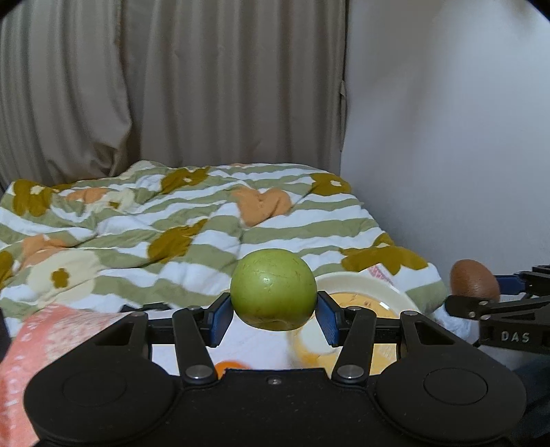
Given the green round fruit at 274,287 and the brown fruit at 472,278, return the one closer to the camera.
The green round fruit
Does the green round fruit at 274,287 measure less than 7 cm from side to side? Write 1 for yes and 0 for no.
1
